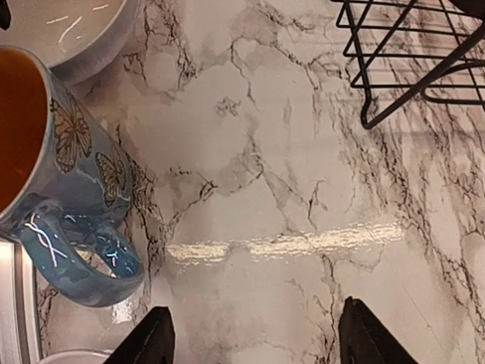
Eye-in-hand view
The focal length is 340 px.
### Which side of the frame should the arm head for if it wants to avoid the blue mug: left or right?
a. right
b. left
a

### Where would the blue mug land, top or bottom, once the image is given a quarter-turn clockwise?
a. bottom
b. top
b

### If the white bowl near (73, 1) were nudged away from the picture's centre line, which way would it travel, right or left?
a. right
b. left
b

